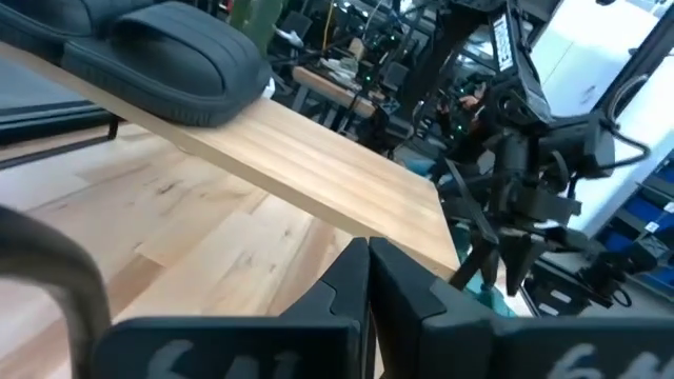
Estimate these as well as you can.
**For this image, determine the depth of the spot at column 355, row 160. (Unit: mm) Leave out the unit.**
343

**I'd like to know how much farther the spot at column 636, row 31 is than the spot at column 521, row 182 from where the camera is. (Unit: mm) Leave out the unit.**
3537

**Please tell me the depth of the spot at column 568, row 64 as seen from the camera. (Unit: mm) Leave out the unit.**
4233

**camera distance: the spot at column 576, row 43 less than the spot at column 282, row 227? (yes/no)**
No

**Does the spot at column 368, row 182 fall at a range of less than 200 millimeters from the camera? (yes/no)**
No

